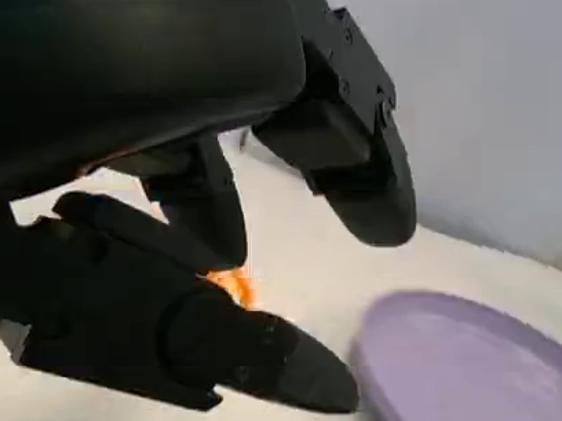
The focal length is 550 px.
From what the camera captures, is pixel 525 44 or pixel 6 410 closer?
pixel 6 410

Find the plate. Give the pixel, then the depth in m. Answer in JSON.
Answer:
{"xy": [513, 414], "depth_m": 0.336}

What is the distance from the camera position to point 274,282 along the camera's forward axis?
0.405 m

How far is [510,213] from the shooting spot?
1.998 feet

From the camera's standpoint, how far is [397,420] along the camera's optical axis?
26.2 centimetres

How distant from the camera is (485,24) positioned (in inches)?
20.89

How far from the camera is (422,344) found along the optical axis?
0.367 metres

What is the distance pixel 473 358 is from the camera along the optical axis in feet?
1.225

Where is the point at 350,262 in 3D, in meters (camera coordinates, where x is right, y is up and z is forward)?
(0.061, -0.046, 0.473)

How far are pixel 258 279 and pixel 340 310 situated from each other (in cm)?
6.5

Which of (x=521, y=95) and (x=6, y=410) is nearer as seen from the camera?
(x=6, y=410)

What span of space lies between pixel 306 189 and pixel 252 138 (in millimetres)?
95

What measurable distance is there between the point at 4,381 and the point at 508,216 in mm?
535

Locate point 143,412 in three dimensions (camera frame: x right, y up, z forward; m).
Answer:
(-0.065, -0.096, 0.257)

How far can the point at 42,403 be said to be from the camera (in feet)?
0.797

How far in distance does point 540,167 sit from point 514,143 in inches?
1.61

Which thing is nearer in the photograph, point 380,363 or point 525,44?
point 380,363

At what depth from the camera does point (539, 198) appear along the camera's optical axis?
59.4 centimetres
